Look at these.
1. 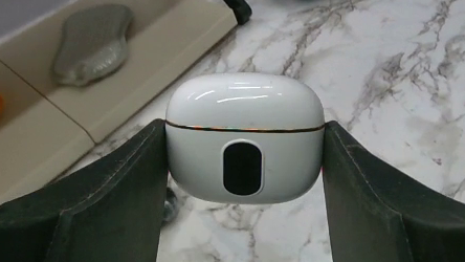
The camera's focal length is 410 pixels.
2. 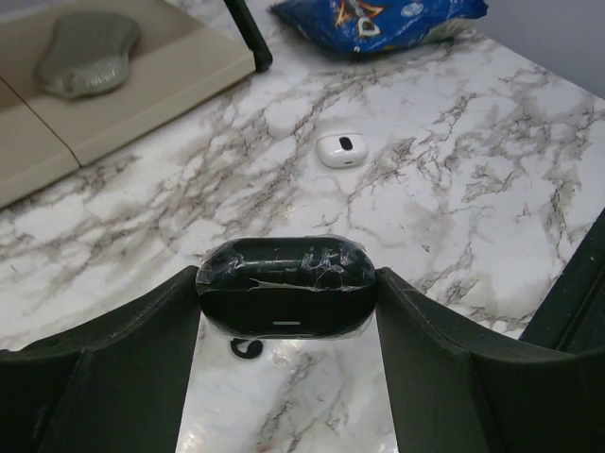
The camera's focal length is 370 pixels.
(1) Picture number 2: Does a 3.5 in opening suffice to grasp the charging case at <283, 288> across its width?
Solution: yes
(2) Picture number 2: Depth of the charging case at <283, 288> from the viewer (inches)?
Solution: 5 in
